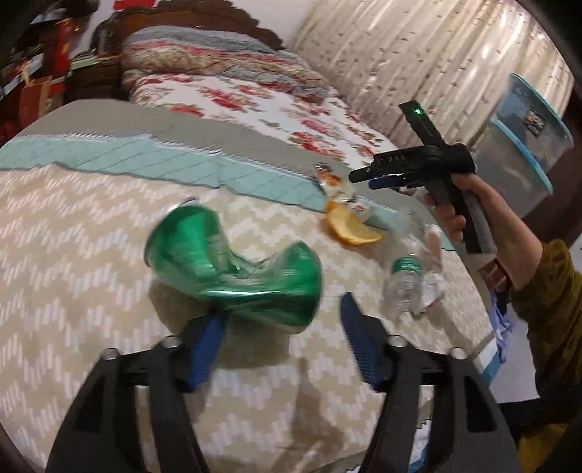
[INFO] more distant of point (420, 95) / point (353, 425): point (420, 95)
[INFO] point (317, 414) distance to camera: 12.9 cm
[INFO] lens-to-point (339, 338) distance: 18.3 cm
